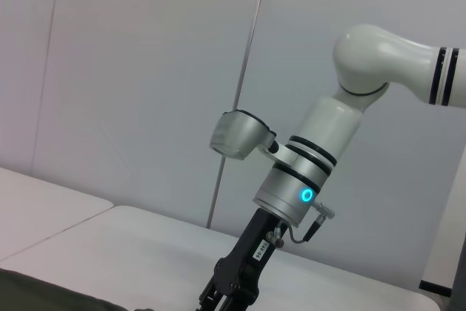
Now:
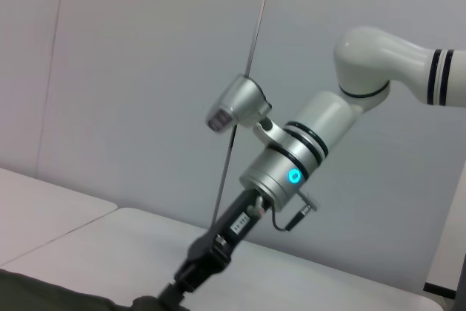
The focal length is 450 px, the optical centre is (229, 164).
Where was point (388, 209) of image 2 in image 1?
[385, 207]
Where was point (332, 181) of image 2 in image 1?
[329, 179]
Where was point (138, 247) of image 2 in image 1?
[134, 245]
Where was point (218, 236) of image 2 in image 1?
moved
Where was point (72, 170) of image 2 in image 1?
[68, 168]
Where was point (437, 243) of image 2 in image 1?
[434, 241]
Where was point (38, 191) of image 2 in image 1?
[33, 189]
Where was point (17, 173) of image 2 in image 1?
[12, 171]
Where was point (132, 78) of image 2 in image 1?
[128, 75]
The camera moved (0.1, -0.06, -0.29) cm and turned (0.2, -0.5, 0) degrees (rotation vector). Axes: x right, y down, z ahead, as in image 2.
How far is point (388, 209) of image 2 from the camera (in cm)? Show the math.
In image 1: (385, 207)
Lens distortion: small
Without the rotation = (385, 207) rotated by (-0.2, 0.5, 0) degrees = (389, 209)
Shift in x = 389 − 388 = 1 px, too small to triangulate
Estimated depth ≈ 75.7 cm
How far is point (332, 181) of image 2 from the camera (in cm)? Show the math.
In image 1: (329, 179)
Lens distortion: small
Without the rotation = (329, 179) rotated by (-0.2, 0.5, 0) degrees = (333, 181)
Shift in x = 333 − 332 = 1 px, too small to triangulate
Estimated depth ≈ 76.7 cm
